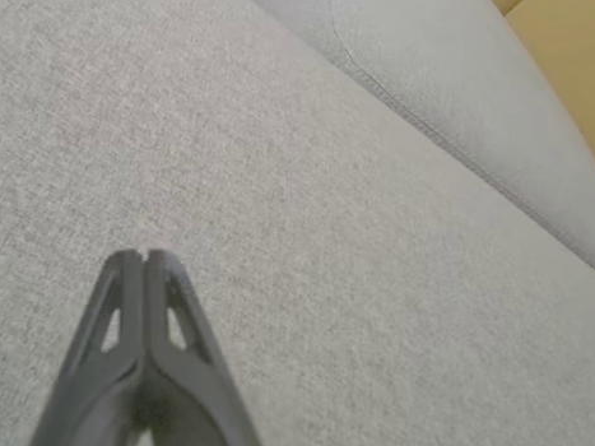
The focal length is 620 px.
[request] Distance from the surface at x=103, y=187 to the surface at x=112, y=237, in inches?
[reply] About 0.7 inches.
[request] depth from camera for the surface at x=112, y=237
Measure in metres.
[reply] About 0.164 metres.
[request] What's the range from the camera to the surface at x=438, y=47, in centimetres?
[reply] About 73.0 centimetres.
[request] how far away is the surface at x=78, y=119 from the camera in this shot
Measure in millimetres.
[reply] About 183 millimetres.
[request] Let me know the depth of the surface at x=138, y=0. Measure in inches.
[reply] About 10.3 inches.
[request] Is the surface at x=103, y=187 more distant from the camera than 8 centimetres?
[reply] Yes.
